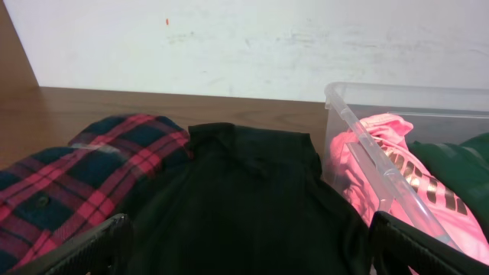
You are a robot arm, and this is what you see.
Operator: Should the gripper translate right or left in the image frame to decrease separation from the container at (445, 111)?
Robot: Right
Operator: In the picture, is the plaid shirt at (65, 186) further left or further right than the dark cloth at (455, 163)?
Robot: Left
Operator: Which horizontal direction does the dark cloth at (455, 163) take toward the black garment at (243, 215) in this image, right or left?
Robot: Left
Operator: In the image, to move the plaid shirt at (65, 186) to the container at (445, 111), is the direction down or up?
Robot: Up
Operator: Is the container at (445, 111) farther from the camera or closer to it than the plaid shirt at (65, 186)?
Robot: Farther
